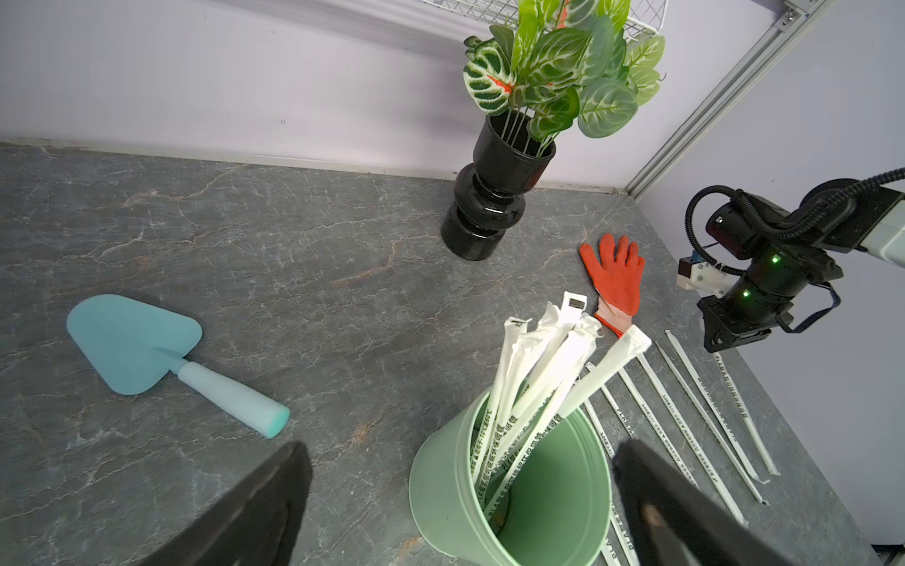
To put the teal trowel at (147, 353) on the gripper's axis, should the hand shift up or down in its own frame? Down
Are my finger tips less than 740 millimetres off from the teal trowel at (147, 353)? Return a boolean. True
